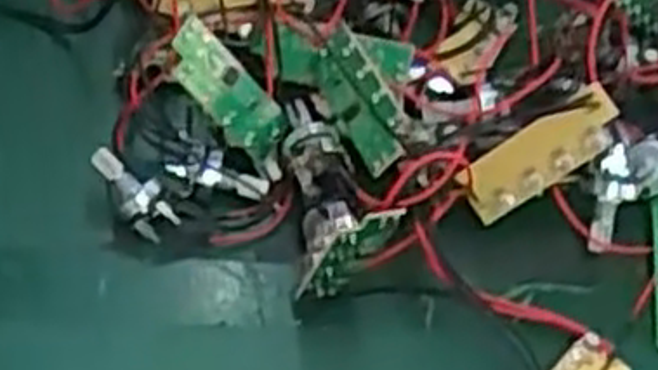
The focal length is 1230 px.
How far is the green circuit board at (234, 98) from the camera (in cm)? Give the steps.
Endpoints: (174, 35), (277, 151)
True span ≈ 4.4 cm
Span in pixels = √((277 - 174)² + (151 - 35)²) = 155 px
Depth = focal length × true span / span in pixels = 1230 × 4.4 / 155 = 34.9 cm
